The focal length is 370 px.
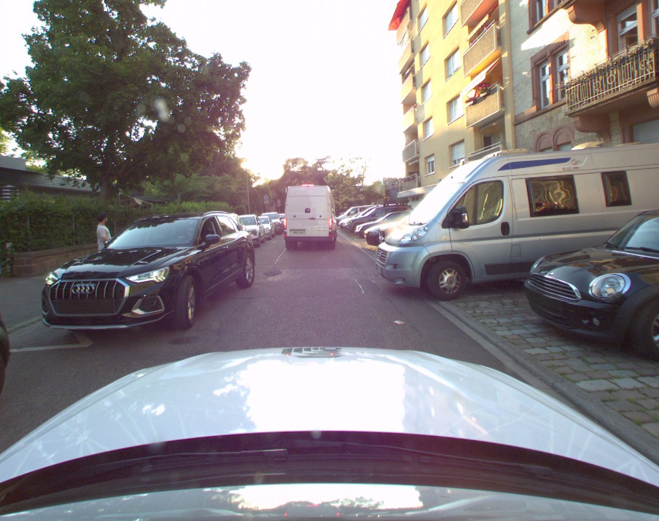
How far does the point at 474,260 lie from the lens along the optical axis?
641 cm

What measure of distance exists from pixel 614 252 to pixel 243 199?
148 ft

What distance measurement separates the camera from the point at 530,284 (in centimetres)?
491

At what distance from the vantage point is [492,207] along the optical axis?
696 cm

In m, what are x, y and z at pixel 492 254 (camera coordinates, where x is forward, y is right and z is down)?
(6.42, 2.71, -0.14)

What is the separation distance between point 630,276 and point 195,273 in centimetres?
511

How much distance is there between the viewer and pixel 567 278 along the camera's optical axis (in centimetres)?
423

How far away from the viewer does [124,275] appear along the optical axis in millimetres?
4375

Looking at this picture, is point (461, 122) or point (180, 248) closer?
point (180, 248)

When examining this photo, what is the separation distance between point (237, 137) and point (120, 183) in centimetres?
607

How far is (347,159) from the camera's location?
2629 inches

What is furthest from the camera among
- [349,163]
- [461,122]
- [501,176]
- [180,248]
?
[349,163]

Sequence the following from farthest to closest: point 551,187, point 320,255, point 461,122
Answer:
point 461,122 → point 320,255 → point 551,187

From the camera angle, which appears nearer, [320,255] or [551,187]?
[551,187]

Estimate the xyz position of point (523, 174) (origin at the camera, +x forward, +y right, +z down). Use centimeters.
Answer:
(636, 329, -147)

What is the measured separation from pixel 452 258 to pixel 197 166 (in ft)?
55.3

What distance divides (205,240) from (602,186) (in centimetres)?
688

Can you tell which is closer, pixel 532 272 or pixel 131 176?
pixel 532 272

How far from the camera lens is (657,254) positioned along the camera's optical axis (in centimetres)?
411

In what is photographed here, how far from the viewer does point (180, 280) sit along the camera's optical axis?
4.86 m

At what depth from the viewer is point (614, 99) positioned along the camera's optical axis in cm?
968

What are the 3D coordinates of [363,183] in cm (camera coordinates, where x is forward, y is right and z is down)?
(6883, 615, -1455)

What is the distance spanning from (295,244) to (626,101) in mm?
11349
